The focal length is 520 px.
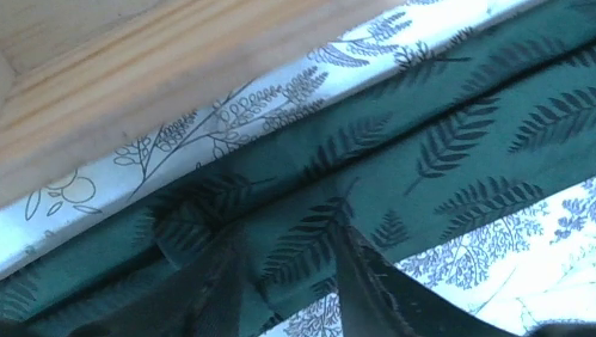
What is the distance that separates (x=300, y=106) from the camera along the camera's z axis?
0.474 ft

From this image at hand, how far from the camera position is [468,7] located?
14.3 centimetres

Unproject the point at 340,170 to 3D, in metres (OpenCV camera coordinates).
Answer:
(0.013, 0.001, 0.155)

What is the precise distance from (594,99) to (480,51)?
0.046 metres

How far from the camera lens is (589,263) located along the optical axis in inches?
8.65

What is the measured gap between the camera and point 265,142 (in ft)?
0.475

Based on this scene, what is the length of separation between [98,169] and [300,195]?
0.057 meters

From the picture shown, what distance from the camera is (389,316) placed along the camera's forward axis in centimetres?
8.3

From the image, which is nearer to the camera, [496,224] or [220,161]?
[220,161]

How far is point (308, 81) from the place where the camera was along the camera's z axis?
5.56 inches

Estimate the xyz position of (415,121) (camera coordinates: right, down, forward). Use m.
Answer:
(0.035, -0.014, 0.155)

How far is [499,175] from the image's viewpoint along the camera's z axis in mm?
169

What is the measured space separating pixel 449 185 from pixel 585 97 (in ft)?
0.165

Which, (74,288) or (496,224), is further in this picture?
(496,224)

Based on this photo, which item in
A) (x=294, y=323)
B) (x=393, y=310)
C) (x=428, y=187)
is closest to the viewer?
(x=393, y=310)

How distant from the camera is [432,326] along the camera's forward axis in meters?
0.077

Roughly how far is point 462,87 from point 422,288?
0.251ft
